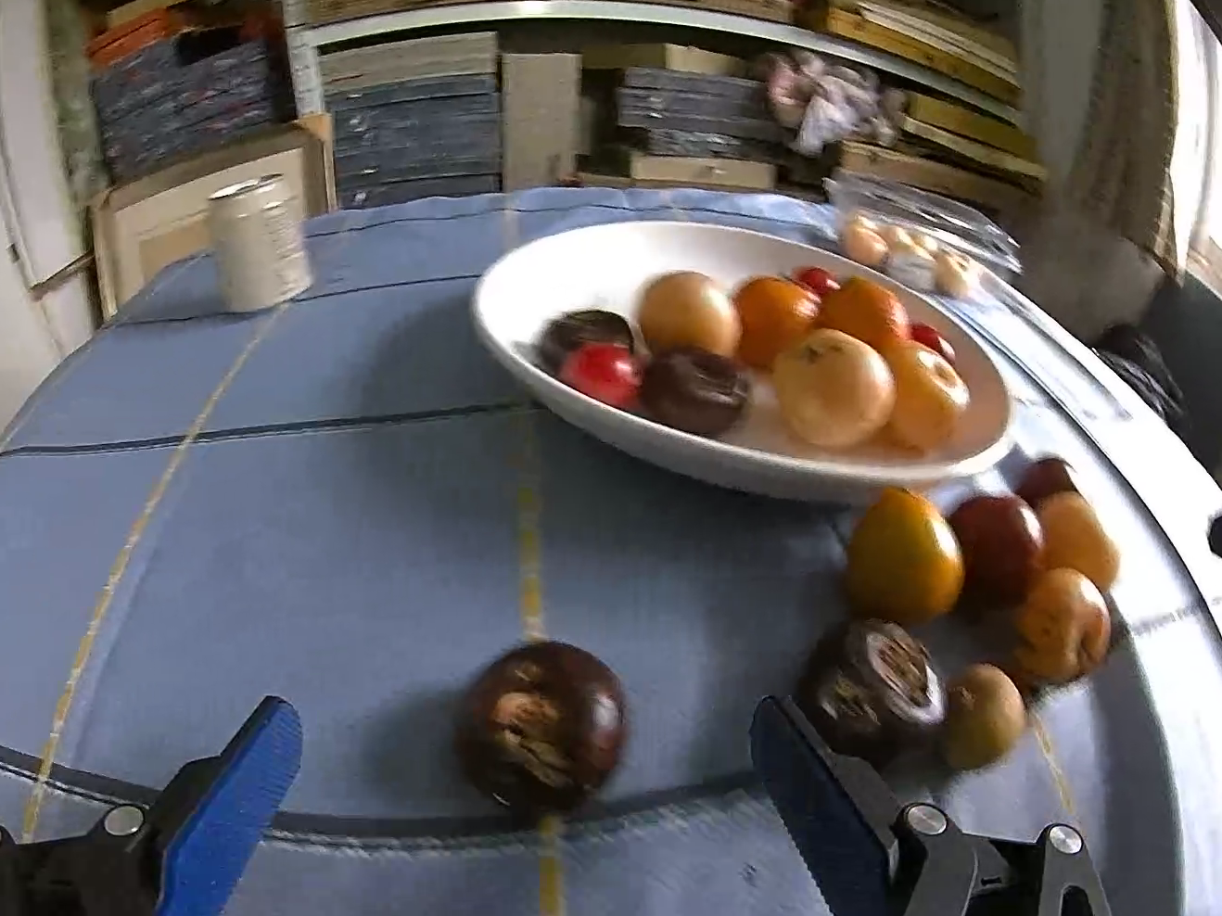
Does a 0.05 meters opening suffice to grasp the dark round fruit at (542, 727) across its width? Yes
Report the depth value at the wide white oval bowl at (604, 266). Around 0.300 meters
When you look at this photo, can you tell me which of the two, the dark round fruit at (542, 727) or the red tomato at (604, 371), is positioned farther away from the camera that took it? The red tomato
